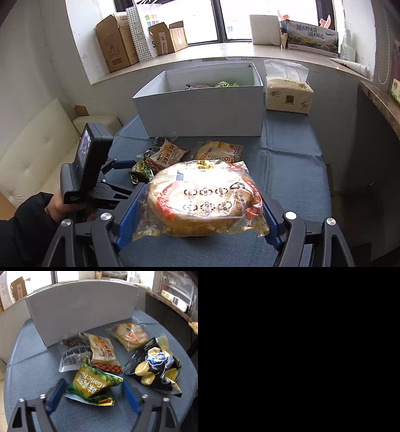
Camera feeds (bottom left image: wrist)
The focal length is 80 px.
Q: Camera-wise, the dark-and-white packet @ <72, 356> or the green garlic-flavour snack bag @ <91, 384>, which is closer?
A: That would be the green garlic-flavour snack bag.
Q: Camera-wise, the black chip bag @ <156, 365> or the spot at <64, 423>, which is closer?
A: That would be the spot at <64, 423>.
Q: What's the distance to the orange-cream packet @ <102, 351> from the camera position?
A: Somewhere near 12.2 centimetres.
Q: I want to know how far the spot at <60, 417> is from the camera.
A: It's about 7.9 centimetres away.
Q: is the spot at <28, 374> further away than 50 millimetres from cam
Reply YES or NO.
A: YES
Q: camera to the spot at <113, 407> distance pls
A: 9.5 centimetres from the camera.
